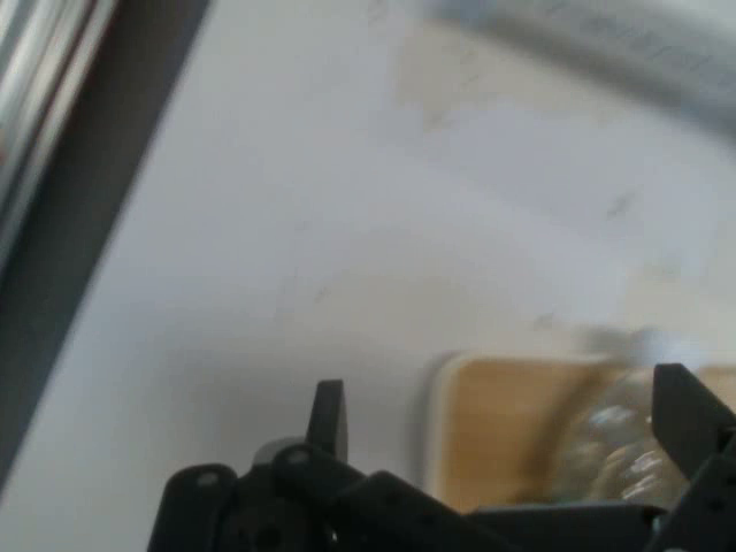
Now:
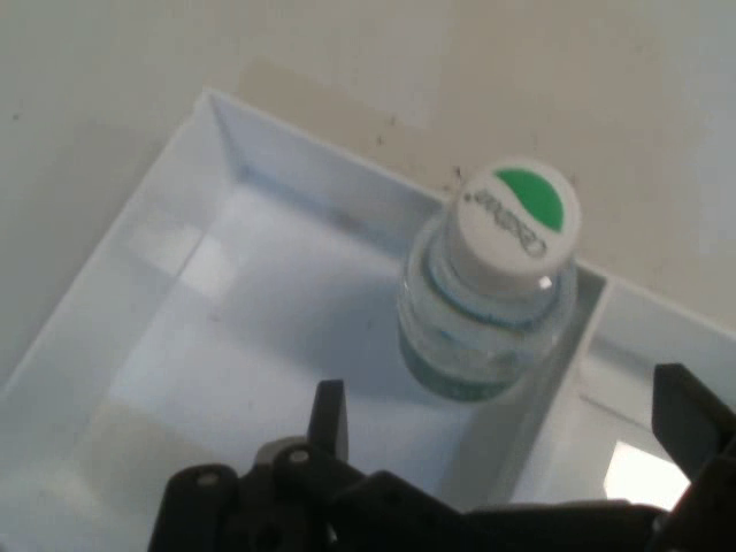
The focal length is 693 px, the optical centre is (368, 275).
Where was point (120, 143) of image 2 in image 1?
out of view
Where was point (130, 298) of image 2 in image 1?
out of view
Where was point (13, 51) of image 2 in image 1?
out of view
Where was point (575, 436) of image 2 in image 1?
out of view
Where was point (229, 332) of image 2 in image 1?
out of view
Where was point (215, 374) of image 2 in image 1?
out of view
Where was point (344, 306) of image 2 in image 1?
out of view
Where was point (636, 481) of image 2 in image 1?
out of view
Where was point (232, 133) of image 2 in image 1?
out of view
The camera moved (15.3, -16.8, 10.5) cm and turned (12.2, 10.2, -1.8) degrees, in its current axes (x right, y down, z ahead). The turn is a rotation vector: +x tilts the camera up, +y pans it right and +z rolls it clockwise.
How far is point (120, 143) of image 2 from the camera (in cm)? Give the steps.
In image 1: out of view, so can't triangulate
Depth by eye ≈ 41.1 cm
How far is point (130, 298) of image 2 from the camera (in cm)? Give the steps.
In image 1: out of view, so can't triangulate
Depth by eye ≈ 35.6 cm
